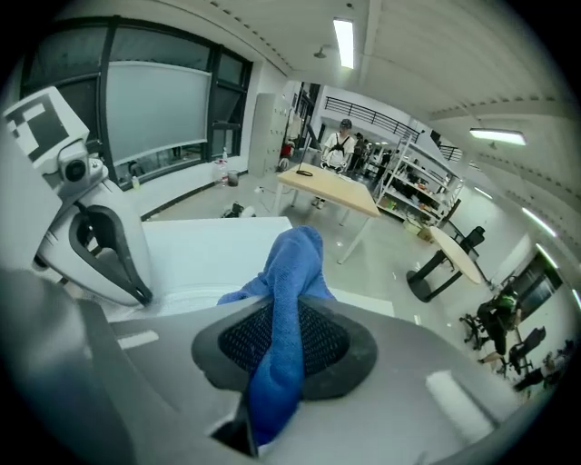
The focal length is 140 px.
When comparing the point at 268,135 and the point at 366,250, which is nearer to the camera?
the point at 366,250

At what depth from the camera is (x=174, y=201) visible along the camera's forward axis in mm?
1765

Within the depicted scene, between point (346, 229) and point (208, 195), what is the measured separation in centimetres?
240.8

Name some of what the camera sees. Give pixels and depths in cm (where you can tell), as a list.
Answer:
- cloth (293, 264)
- person (341, 136): 187.5 cm

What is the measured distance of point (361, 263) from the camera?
1.637m

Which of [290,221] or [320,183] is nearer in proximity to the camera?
[320,183]

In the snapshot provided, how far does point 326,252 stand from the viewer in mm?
1675

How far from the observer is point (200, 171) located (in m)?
2.022

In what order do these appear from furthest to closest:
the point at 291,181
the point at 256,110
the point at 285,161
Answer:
the point at 285,161
the point at 256,110
the point at 291,181

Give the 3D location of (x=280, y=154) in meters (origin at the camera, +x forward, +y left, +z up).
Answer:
(3.595, 0.268, 2.076)

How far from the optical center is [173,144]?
1.500m

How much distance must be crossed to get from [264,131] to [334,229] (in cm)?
239.1

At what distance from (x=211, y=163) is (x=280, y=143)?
182.5cm

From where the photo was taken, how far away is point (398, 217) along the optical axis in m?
3.206

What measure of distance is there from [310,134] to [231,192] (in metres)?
1.735

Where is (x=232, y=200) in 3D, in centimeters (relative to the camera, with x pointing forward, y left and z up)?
(213.9, 94.0, 45.7)

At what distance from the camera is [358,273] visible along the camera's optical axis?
1.504 metres

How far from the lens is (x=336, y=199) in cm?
113.1
